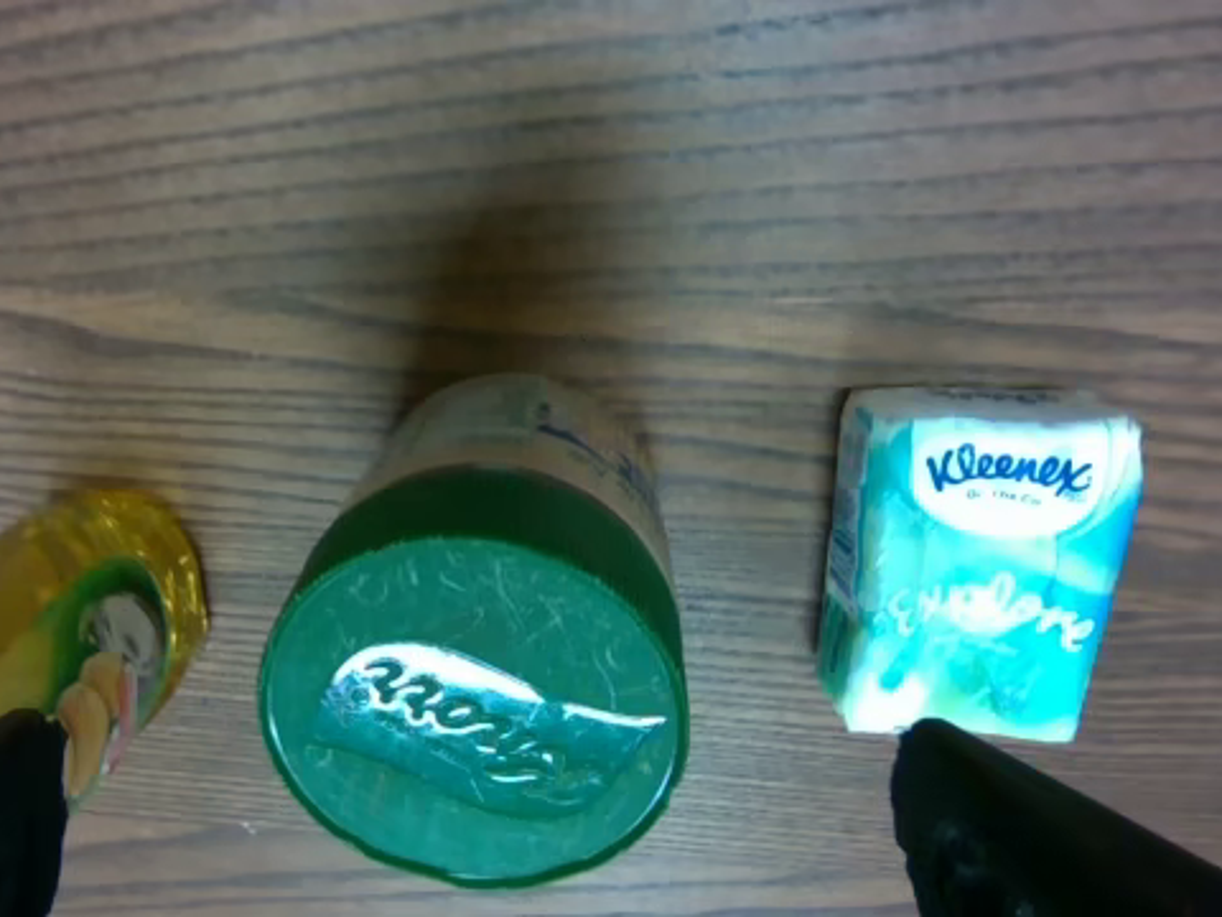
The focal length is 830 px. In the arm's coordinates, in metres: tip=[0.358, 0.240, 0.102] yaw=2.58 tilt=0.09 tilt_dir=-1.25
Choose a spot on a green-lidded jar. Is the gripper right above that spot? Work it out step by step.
Green-lidded jar: at (474, 689)
Going straight down, the gripper lands at: (507, 672)
Offset right in the picture ≈ -0.005 m
Offset up in the picture ≈ -0.003 m
Picture right, in the arm's axes = (cos(yaw), sin(yaw)) = (cos(2.58), sin(2.58)) = (-0.846, 0.533)
Picture up, in the arm's axes = (-sin(yaw), cos(yaw)) = (-0.533, -0.846)
Move = offset right · picture right + offset up · picture up = -0.005 · (-0.846, 0.533) + (-0.003) · (-0.533, -0.846) = (0.006, 0.000) m
Target = tip + move = (0.358, 0.240) + (0.006, 0.000) = (0.364, 0.240) m
Distance to move = √(0.006² + 0.000²) = 0.006 m
Lined up (within 0.02 m)? 0.006 < 0.02, so yes
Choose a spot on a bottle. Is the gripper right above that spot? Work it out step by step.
Bottle: at (57, 627)
Going straight down, the gripper lands at: (507, 672)
Offset right in the picture ≈ -0.094 m
Offset up in the picture ≈ -0.026 m (measured in the arm's xy plane; from this camera angle, the point appears above the landing spot)
Picture right, in the arm's axes = (cos(yaw), sin(yaw)) = (cos(2.58), sin(2.58)) = (-0.846, 0.533)
Picture up, in the arm's axes = (-sin(yaw), cos(yaw)) = (-0.533, -0.846)
Move = offset right · picture right + offset up · picture up = -0.094 · (-0.846, 0.533) + (-0.026) · (-0.533, -0.846) = (0.093, -0.028) m
Target = tip + move = (0.358, 0.240) + (0.093, -0.028) = (0.451, 0.212) m
Distance to move = √(0.093² + (-0.028)²) = 0.097 m
Lined up (within 0.02 m)? 0.097 ≥ 0.02, so no
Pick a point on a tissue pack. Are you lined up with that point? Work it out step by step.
Tissue pack: at (983, 472)
Going straight down, the gripper lands at: (507, 672)
Offset right in the picture ≈ 0.089 m
Offset up in the picture ≈ 0.005 m
Picture right, in the arm's axes = (cos(yaw), sin(yaw)) = (cos(2.58), sin(2.58)) = (-0.846, 0.533)
Picture up, in the arm's axes = (-sin(yaw), cos(yaw)) = (-0.533, -0.846)
Move = offset right · picture right + offset up · picture up = 0.089 · (-0.846, 0.533) + 0.005 · (-0.533, -0.846) = (-0.078, 0.043) m
Target = tip + move = (0.358, 0.240) + (-0.078, 0.043) = (0.280, 0.283) m
Distance to move = √((-0.078)² + 0.043²) = 0.089 m
Lined up (within 0.02 m)? 0.089 ≥ 0.02, so no
